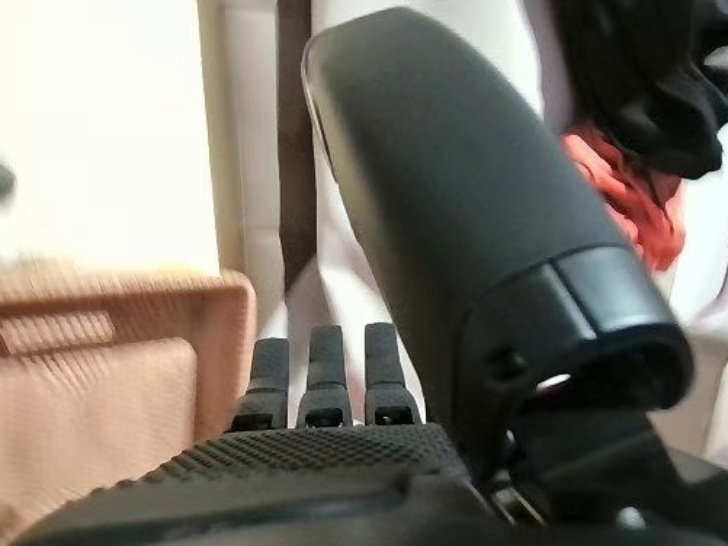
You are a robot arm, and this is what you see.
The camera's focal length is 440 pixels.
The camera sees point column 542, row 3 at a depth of 14.0 inches.
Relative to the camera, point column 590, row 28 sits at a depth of 14.4 inches.
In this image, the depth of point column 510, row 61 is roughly 14.1 inches.
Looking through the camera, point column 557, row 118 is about 15.2 inches away.
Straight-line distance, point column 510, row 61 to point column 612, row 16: 3.7 inches.
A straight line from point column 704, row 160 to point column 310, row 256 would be 14.3 inches long.
